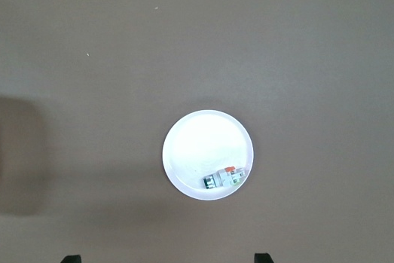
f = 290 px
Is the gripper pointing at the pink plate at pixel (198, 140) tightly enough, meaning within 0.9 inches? no
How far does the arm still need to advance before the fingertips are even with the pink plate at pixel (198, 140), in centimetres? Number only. 44.1
